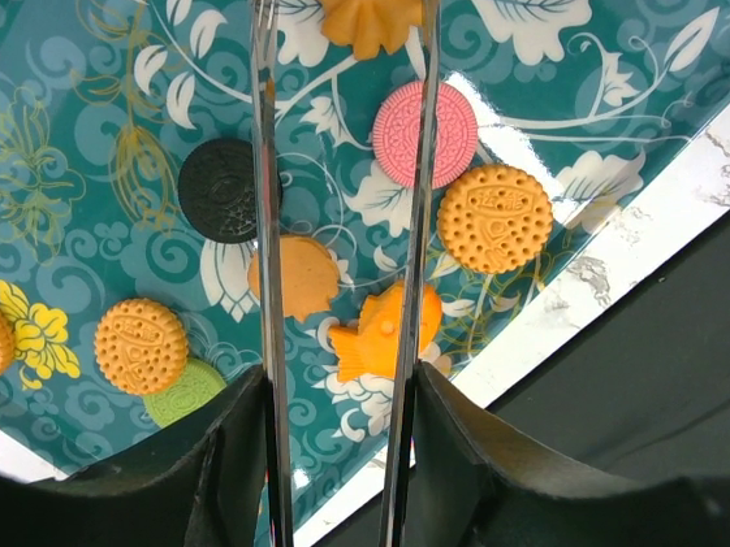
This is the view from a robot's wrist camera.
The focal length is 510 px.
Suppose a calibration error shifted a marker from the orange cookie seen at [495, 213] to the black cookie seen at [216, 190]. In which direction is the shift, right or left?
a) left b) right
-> a
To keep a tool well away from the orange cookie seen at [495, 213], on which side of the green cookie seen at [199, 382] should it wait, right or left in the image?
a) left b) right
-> a
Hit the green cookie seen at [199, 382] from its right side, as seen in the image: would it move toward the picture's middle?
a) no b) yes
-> a
